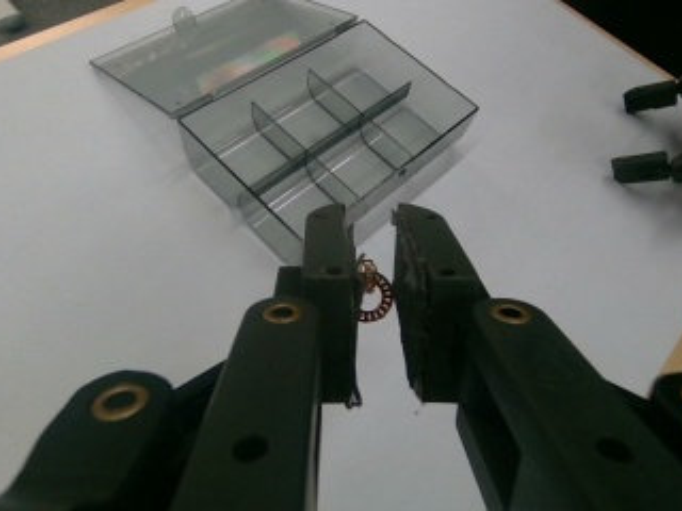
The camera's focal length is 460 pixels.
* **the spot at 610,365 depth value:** 0.32 metres
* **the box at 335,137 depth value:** 0.35 metres
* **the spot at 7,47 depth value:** 0.38 metres
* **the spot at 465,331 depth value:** 0.08 metres
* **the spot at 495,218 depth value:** 0.36 metres
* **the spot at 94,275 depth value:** 0.29 metres
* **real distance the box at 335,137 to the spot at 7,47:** 0.29 metres
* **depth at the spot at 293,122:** 0.37 metres
